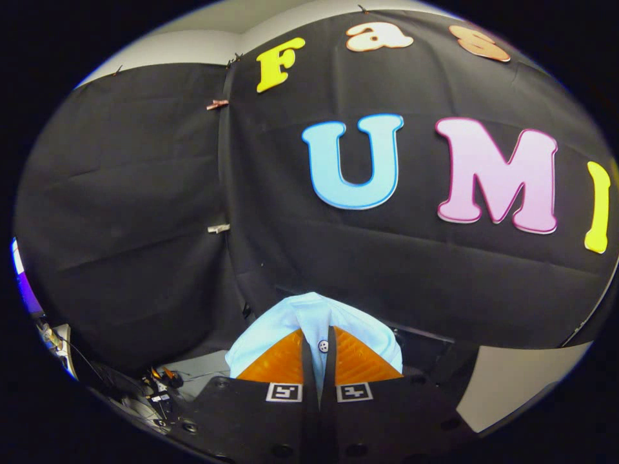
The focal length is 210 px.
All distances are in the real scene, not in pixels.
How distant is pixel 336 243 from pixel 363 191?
8.66 inches

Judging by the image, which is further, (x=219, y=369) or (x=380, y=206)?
(x=219, y=369)

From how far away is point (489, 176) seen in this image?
35.3 centimetres

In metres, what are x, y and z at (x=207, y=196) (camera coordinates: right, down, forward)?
(-0.480, -0.196, 0.904)

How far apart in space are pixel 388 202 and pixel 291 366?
1.793 feet

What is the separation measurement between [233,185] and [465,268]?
1.00m

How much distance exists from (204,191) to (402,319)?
101.9 cm

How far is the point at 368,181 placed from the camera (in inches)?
22.38

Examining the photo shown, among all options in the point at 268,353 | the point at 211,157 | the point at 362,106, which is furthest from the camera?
the point at 211,157

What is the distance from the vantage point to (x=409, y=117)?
1.424 feet

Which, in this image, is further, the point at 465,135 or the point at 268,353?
the point at 465,135

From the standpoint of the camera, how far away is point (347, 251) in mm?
680

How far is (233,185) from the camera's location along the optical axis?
37.11 inches

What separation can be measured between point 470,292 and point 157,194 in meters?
1.20

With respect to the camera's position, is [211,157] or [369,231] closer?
[369,231]

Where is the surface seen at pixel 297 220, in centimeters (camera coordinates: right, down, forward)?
(-4.4, -4.7, 77.1)

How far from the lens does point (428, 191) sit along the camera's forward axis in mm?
472

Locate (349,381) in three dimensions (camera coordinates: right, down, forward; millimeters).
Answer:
(17, 77, 70)

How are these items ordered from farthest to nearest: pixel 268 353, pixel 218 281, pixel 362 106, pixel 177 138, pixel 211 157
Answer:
1. pixel 218 281
2. pixel 211 157
3. pixel 177 138
4. pixel 362 106
5. pixel 268 353

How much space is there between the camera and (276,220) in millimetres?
836

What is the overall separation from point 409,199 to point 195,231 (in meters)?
0.88

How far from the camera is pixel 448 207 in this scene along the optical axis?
45.0 cm

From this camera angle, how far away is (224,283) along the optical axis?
103.0cm
